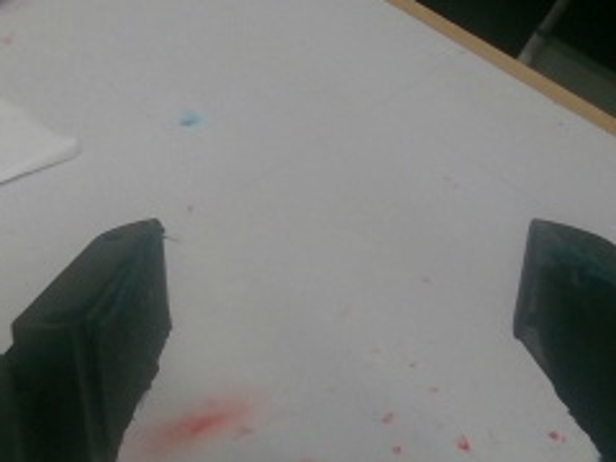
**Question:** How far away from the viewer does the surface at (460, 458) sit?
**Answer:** 179 mm.

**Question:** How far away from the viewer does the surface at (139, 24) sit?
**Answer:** 311 mm.

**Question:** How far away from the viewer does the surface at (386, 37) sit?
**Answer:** 408 mm.

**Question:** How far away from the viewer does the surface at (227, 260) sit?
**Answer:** 208 mm.

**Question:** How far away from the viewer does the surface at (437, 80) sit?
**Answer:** 381 mm.

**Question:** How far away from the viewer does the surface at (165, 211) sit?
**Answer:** 215 mm.

